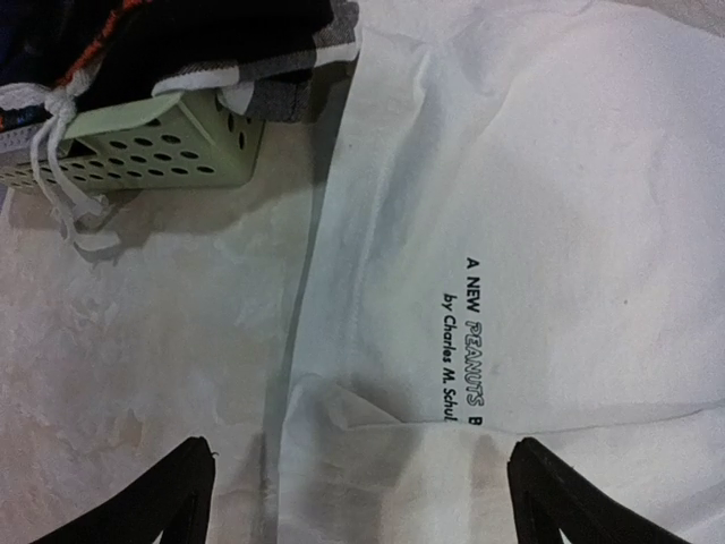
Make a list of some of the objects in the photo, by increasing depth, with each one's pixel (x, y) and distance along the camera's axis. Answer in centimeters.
1. green plastic basket: [172, 139]; 13.8 cm
2. white cloth: [352, 473]; 14.9 cm
3. white cloth: [522, 229]; 16.7 cm

